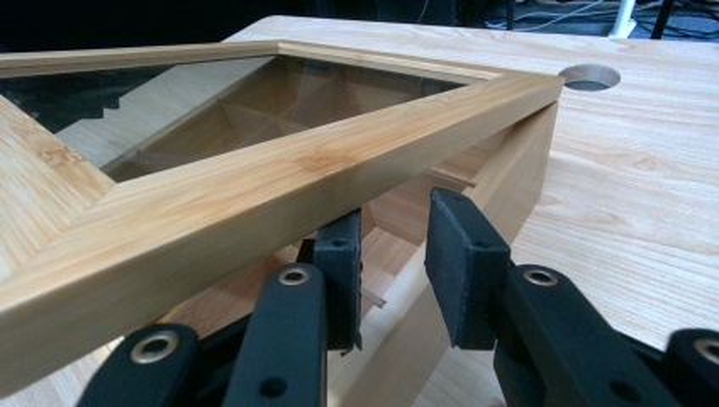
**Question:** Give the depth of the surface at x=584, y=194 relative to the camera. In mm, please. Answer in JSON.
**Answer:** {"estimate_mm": 241}

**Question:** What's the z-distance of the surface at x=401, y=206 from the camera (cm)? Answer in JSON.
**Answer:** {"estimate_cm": 21.9}

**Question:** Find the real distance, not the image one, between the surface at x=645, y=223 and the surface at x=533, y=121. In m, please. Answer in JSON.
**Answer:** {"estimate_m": 0.101}

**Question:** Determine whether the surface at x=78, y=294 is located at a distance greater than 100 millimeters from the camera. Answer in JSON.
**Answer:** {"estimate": false}

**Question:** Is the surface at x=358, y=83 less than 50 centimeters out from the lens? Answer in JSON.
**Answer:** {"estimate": true}

